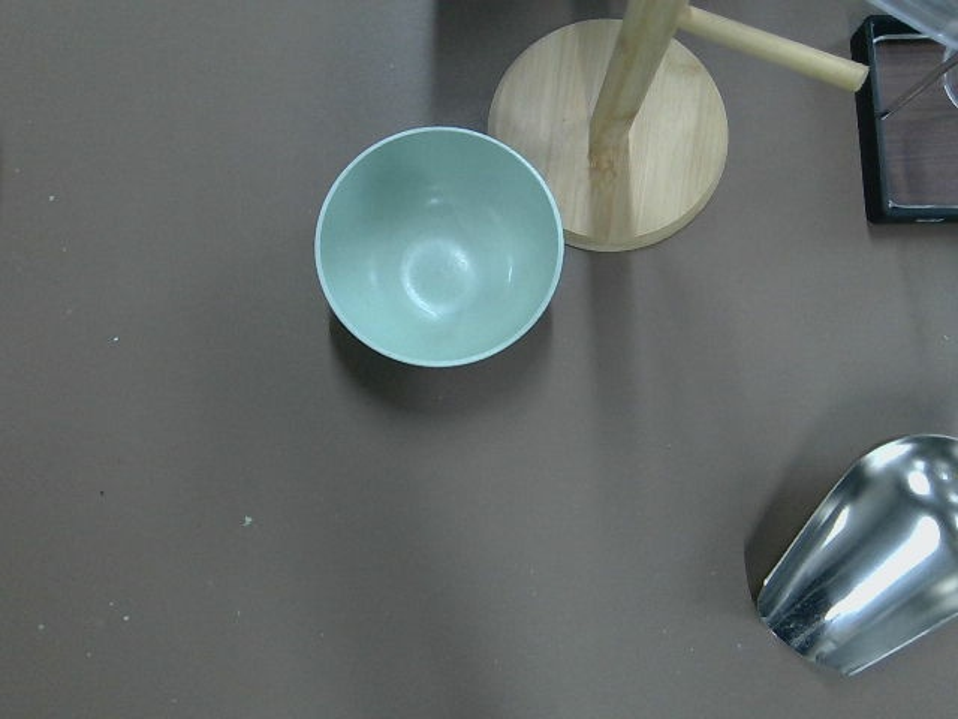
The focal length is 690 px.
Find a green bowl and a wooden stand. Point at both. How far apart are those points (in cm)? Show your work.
Green bowl: at (440, 246), depth ≈ 42.2 cm
Wooden stand: at (614, 111), depth ≈ 38.4 cm
Difference across the image ≈ 12.0 cm
Depth difference = 42.2 − 38.4 = 3.8 cm
Straight-line distance = √(difference across the image² + depth difference²) = √(12.0² + 3.8²) = 12.6 cm
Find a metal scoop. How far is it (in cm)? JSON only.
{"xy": [862, 583], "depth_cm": 38.9}
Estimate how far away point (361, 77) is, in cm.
45.0
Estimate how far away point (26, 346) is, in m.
0.42
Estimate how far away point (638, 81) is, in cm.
35.2
